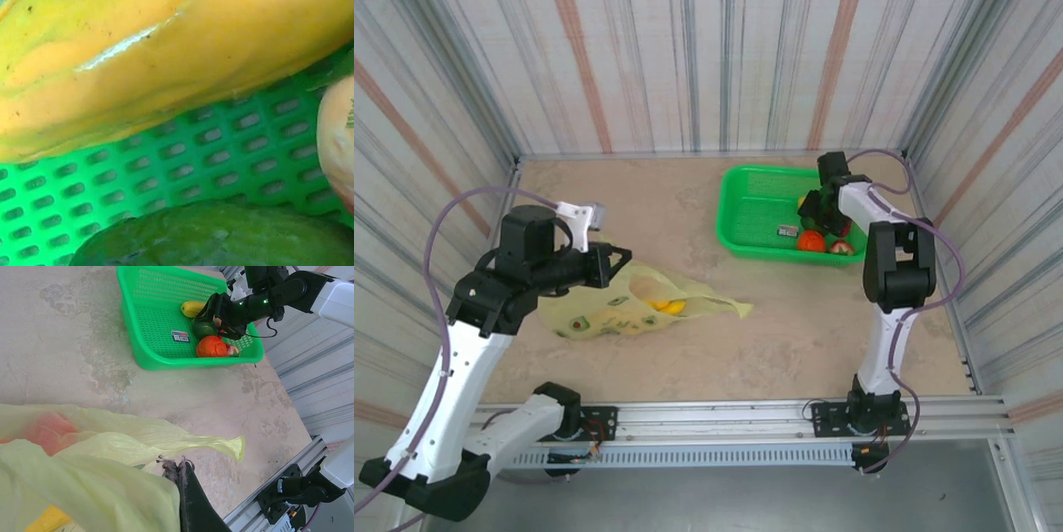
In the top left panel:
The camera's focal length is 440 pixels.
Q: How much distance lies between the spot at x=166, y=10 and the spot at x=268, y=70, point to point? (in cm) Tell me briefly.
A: ~2.5 centimeters
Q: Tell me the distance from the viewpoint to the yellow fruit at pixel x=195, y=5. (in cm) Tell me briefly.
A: Depth: 7.8 centimeters.
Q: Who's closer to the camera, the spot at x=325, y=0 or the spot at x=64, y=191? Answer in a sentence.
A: It's the spot at x=325, y=0.
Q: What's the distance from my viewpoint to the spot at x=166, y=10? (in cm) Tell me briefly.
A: Approximately 8.0 centimeters.
